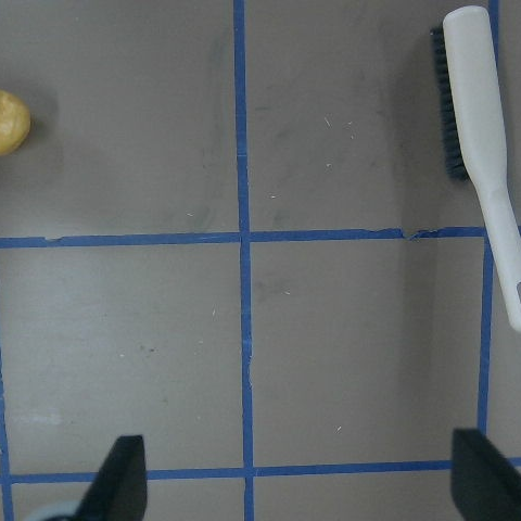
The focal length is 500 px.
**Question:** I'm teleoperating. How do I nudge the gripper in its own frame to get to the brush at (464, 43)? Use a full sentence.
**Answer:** Using the gripper's own axes, the move from the fingertips to the brush at (464, 43) is 16 centimeters right, 21 centimeters up and 28 centimeters forward.

